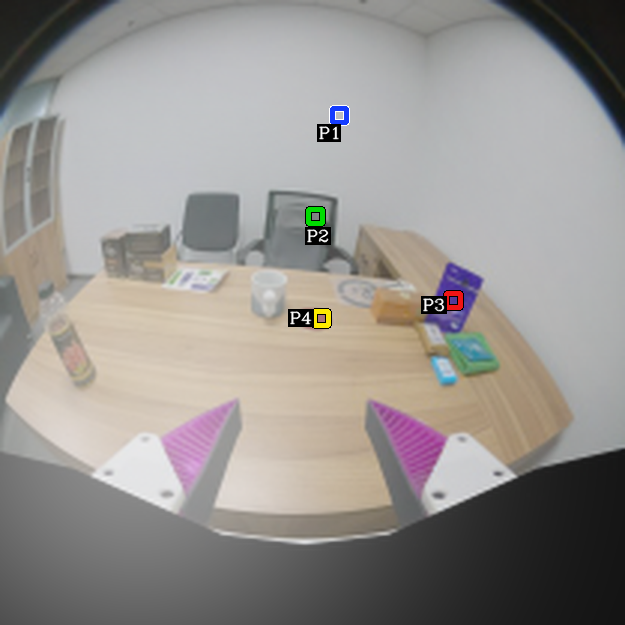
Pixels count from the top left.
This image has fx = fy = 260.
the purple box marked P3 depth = 676 mm.
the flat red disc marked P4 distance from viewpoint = 686 mm.
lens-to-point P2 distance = 1394 mm.
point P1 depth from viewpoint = 1451 mm.
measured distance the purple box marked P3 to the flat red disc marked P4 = 385 mm.
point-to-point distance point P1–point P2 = 883 mm.
